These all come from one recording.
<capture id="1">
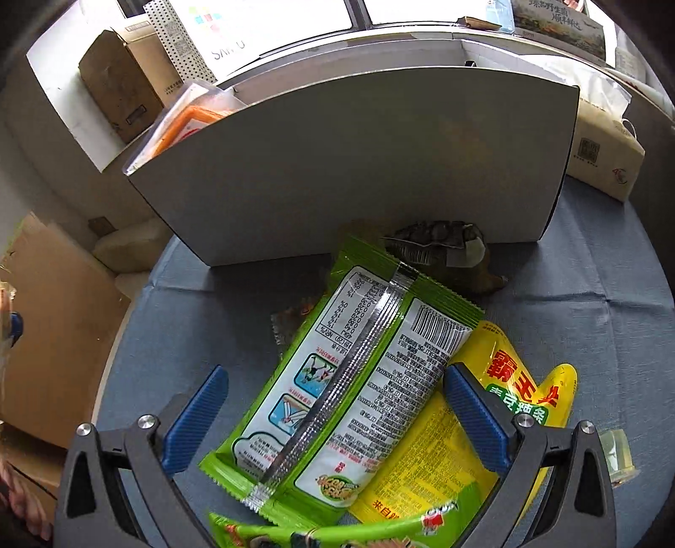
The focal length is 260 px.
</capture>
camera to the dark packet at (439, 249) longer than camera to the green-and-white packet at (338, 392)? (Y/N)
Y

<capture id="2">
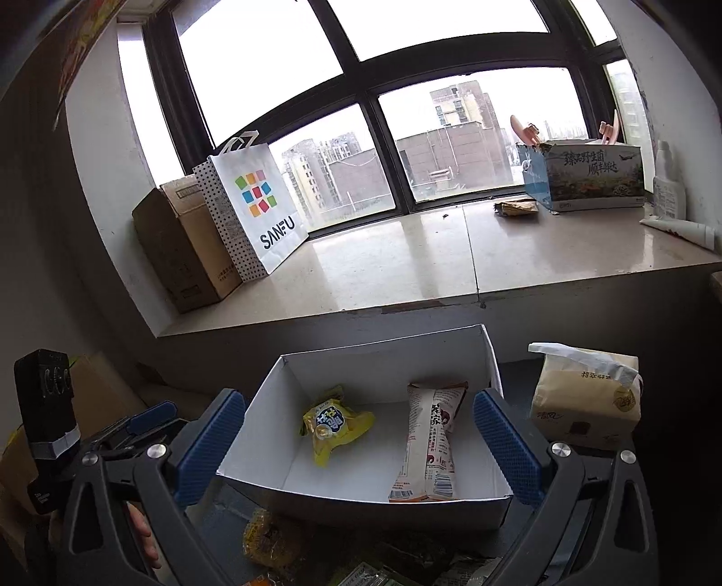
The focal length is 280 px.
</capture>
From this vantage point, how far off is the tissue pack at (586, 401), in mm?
198

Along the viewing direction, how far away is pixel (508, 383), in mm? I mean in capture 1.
92

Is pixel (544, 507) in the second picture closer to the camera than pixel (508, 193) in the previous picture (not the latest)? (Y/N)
Y

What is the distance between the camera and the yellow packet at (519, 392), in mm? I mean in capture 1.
87

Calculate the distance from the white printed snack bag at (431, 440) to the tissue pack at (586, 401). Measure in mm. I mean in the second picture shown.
177

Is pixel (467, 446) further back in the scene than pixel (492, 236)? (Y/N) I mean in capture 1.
N

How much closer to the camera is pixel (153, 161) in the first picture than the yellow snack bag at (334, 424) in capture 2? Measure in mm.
221

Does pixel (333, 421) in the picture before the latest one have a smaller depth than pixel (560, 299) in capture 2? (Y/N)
Y

